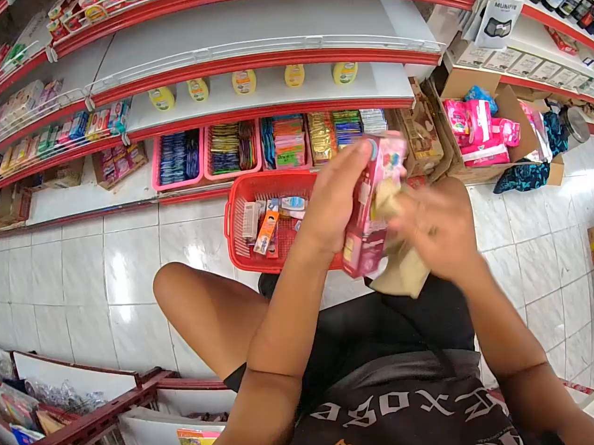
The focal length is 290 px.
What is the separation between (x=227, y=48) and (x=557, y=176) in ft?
4.754

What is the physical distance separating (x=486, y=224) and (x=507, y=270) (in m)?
0.242

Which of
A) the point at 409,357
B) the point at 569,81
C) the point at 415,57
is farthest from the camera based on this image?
the point at 569,81

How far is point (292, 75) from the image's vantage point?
699 mm

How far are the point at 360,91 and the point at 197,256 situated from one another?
0.784 metres

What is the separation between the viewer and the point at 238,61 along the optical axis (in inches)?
23.44

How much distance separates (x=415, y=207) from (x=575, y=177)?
1887 mm

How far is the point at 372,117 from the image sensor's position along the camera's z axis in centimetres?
100.1

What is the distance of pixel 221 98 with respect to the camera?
0.749 meters

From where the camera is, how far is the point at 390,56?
1.884 feet

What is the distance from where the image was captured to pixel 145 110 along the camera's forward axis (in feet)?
2.429

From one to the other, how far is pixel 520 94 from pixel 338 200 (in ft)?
4.813

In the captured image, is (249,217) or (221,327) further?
(249,217)

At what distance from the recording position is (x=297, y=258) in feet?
1.020

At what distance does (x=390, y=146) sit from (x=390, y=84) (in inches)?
25.34

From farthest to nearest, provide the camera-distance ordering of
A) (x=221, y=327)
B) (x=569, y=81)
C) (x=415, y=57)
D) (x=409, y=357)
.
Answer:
(x=569, y=81) → (x=415, y=57) → (x=221, y=327) → (x=409, y=357)

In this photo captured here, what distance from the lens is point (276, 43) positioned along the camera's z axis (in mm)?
522

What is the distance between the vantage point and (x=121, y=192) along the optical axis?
96.4 centimetres

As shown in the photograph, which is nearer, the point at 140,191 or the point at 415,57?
the point at 415,57

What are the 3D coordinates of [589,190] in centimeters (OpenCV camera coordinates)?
(190.4, -20.6, 114.1)

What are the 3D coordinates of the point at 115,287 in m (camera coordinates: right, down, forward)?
(-0.752, 0.261, 0.982)

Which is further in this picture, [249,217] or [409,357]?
[249,217]

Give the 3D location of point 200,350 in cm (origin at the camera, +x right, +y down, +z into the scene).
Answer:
(-17.5, 22.0, 44.9)
